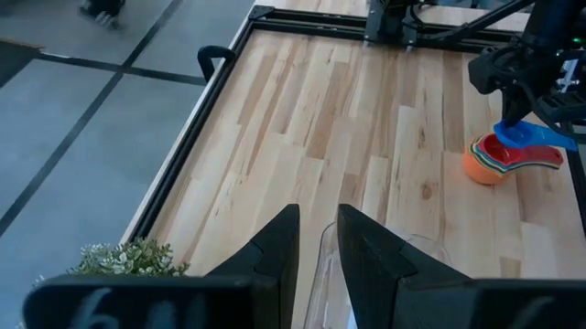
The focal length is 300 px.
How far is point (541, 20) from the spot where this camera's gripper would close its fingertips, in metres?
0.435

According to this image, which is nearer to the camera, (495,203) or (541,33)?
(541,33)

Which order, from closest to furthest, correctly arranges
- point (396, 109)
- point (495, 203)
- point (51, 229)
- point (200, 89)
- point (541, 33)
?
point (541, 33) < point (495, 203) < point (396, 109) < point (51, 229) < point (200, 89)

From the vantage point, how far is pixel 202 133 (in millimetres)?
642

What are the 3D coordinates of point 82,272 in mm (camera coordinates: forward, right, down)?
(290, -209, 104)

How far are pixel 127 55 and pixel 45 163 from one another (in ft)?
3.099

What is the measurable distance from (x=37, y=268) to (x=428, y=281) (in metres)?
1.869

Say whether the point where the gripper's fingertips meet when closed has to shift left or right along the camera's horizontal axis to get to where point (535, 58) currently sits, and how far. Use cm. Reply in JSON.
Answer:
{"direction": "right", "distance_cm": 30.2}

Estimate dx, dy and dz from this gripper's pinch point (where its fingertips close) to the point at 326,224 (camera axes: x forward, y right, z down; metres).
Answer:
(0.414, 0.046, 0.082)

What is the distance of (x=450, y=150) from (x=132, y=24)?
8.612 ft

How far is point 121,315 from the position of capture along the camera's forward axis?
0.037m

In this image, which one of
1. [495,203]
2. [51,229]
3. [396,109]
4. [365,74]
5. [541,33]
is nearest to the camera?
[541,33]

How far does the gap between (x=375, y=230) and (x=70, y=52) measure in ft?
9.398

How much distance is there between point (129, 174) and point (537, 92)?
5.707 ft

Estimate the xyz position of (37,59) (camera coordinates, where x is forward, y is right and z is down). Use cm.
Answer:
(218.5, -191.7, -80.0)

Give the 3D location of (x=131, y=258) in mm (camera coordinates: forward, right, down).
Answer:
(306, -170, 95)

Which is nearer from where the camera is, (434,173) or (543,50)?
(543,50)

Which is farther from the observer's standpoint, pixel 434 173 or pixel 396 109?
pixel 396 109

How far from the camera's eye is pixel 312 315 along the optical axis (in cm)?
45.0

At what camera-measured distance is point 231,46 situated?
765 mm

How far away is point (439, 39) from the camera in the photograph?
0.721 m

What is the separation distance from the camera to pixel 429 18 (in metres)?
0.791

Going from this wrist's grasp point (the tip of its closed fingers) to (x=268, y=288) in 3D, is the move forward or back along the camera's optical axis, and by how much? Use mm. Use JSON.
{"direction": "back", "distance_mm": 66}

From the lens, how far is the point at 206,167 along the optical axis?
59.7 centimetres

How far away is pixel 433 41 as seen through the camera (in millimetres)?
727

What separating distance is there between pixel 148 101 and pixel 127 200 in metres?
0.695

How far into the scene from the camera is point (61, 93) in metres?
1.981
